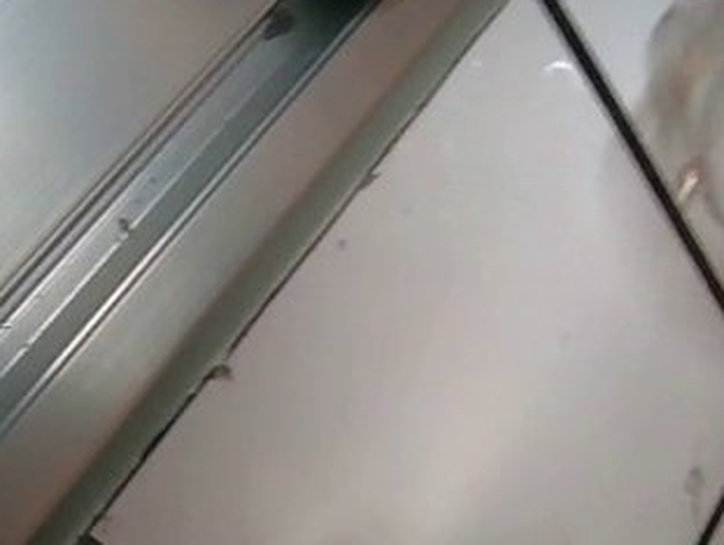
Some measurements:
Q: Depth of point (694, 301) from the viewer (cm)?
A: About 16.3 centimeters from the camera.
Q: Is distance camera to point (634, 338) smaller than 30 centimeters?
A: yes
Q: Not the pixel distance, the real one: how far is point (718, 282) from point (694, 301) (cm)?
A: roughly 0.8 centimeters
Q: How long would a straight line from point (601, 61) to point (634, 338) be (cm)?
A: Best guess: 4.4 centimeters.
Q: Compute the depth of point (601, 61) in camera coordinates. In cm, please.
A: 14.7 centimeters from the camera.
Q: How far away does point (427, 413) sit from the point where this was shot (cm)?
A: It's roughly 12.6 centimeters from the lens.
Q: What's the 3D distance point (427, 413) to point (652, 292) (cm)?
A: I get 5.2 centimeters.
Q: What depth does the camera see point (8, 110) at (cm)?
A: 9.1 centimeters.
